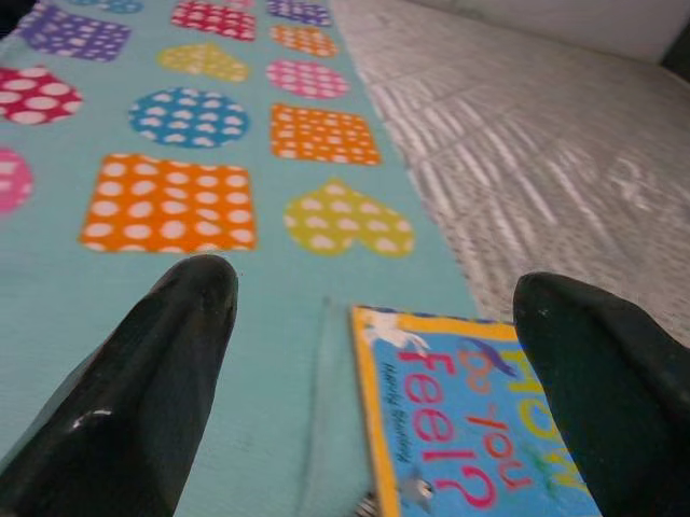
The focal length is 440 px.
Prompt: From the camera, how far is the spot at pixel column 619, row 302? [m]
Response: It's about 0.077 metres away.

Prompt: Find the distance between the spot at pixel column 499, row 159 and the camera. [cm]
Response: Depth: 62.5 centimetres.

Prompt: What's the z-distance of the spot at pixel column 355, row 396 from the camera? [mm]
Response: Close to 273 millimetres.

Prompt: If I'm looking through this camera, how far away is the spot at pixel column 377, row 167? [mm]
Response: Its depth is about 522 millimetres.

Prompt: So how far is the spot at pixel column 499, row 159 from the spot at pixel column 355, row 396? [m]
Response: That's roughly 0.468 metres.

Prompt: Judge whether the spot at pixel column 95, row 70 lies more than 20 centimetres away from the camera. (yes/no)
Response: Yes.

